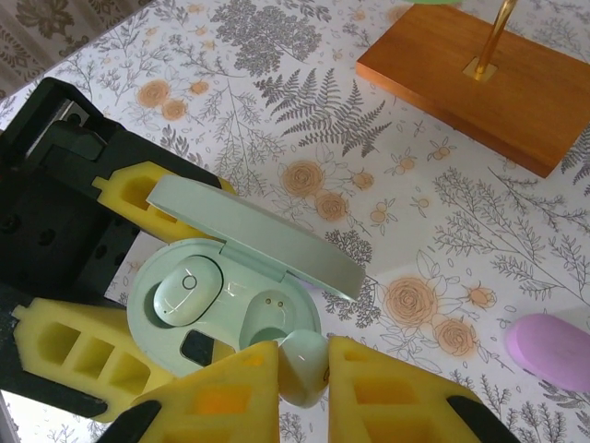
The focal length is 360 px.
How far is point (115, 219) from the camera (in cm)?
15.8
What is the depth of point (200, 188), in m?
0.082
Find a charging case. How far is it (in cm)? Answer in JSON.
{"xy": [267, 319], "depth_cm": 10.9}
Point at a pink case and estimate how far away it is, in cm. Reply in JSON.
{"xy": [552, 351], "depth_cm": 23.9}
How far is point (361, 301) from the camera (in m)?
0.295
